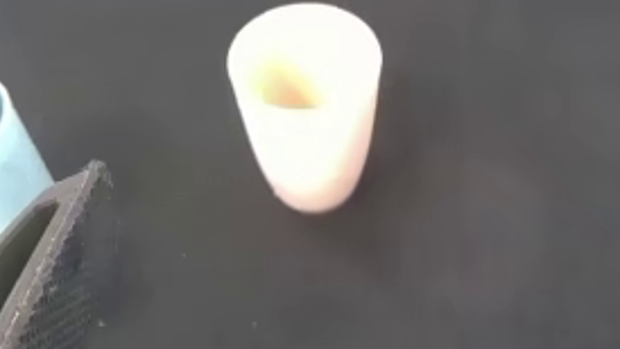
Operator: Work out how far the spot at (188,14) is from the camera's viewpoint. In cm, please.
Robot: approximately 56.6 cm
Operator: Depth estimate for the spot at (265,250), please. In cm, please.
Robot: approximately 43.4 cm
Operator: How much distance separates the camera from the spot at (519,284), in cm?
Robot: approximately 40.7 cm
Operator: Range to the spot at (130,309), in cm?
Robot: approximately 41.6 cm
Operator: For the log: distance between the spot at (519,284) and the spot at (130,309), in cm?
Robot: approximately 22.0 cm
